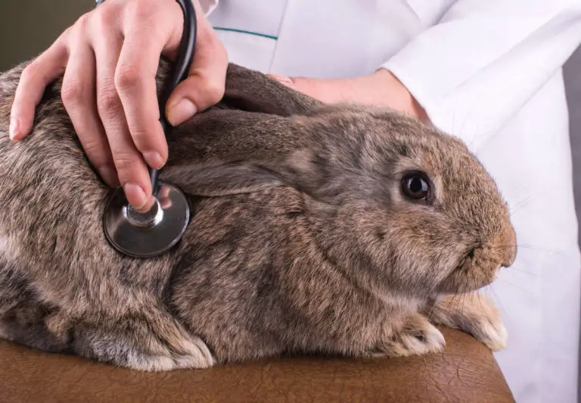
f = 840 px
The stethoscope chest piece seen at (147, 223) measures 0.045 metres across.
